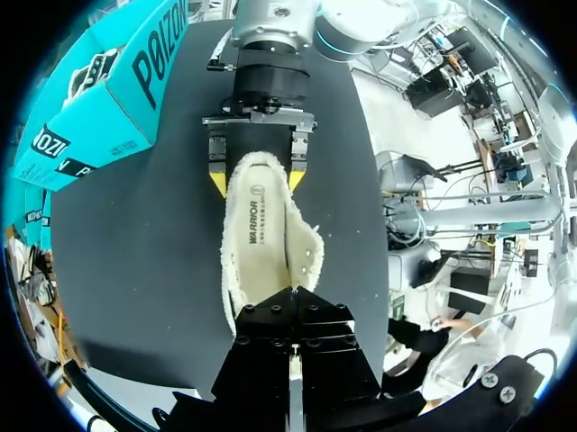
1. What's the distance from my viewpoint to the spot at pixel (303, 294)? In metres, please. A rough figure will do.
roughly 0.10m
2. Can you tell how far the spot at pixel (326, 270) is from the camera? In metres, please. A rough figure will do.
roughly 0.28m
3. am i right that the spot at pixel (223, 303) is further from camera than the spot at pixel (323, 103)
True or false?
false
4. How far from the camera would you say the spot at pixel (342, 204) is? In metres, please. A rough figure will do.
roughly 0.29m
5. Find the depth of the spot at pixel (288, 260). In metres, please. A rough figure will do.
roughly 0.22m
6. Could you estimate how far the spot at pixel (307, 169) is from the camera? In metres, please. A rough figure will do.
roughly 0.28m
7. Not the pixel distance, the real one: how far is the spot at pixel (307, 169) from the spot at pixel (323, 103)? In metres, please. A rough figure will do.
roughly 0.14m
